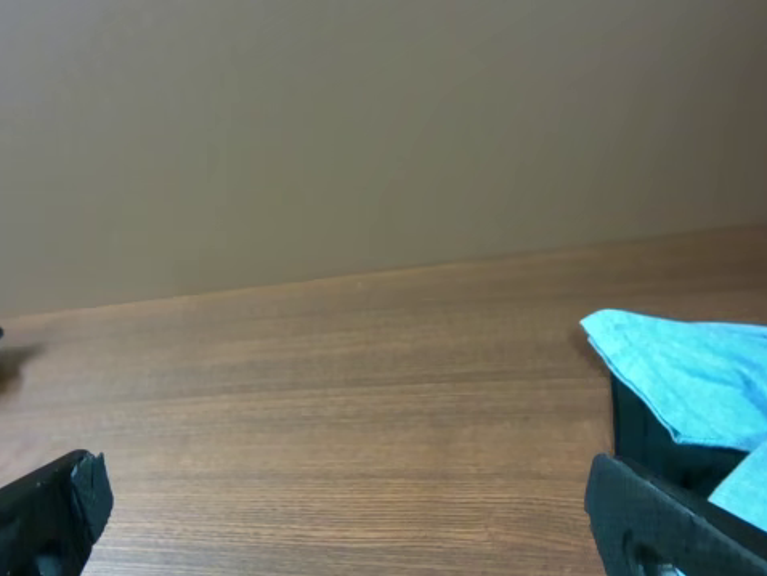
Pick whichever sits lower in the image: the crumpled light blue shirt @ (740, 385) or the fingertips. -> the fingertips
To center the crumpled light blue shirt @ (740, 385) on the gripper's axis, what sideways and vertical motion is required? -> 253 mm right, 126 mm down
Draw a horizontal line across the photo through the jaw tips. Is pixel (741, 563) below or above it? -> below
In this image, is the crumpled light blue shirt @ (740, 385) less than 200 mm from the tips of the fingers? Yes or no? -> no
